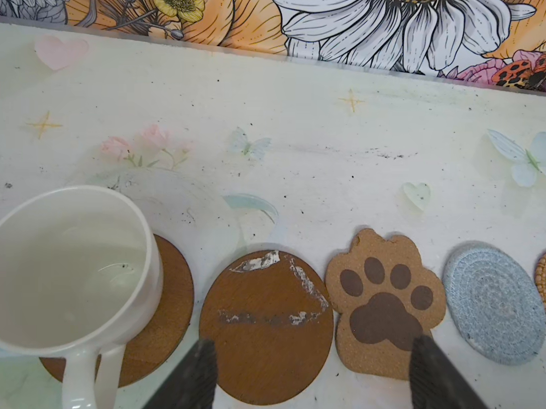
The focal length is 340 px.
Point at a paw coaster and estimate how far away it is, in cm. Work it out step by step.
Pixel: (386, 292)
Endpoints: (329, 295), (445, 314)
Span in the image = √((445 − 329)² + (314 − 295)²) = 118 px
True span ≈ 11.1 cm
Depth = focal length × true span ÷ span in the image = 340 × 11.1 ÷ 118 = 32.0 cm
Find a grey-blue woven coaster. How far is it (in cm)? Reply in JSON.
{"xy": [496, 307], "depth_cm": 32.9}
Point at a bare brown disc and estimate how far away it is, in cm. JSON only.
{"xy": [154, 343], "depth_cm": 25.0}
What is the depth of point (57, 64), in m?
0.360
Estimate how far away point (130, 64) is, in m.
0.381
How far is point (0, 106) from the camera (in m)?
0.325
